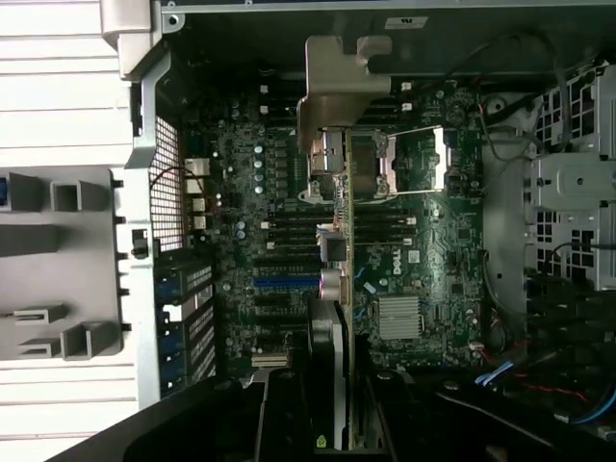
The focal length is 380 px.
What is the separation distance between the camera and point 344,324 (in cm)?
13.9

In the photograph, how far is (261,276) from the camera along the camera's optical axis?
39.8cm

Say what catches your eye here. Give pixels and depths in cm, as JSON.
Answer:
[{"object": "gpu", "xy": [348, 289], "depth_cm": 14.2}, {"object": "circuit board", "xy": [423, 260], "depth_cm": 40.0}]

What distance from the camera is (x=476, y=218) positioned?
0.40 meters

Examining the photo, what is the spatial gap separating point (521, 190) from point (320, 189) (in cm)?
22.2

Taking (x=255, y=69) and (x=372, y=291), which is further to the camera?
(x=372, y=291)

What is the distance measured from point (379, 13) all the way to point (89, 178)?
335mm

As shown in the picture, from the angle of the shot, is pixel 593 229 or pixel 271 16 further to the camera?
pixel 593 229

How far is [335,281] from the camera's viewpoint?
5.79 inches

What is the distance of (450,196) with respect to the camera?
398 millimetres

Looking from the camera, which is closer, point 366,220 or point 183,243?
point 183,243

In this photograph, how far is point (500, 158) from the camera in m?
0.38

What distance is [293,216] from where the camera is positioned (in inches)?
15.57

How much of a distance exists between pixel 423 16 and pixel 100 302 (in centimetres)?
41.3

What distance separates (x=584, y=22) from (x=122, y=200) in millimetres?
448

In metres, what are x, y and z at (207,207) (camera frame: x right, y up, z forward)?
(-0.102, 0.029, 0.390)

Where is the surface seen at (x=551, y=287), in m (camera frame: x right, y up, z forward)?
(0.218, -0.046, 0.335)

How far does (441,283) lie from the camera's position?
1.317ft
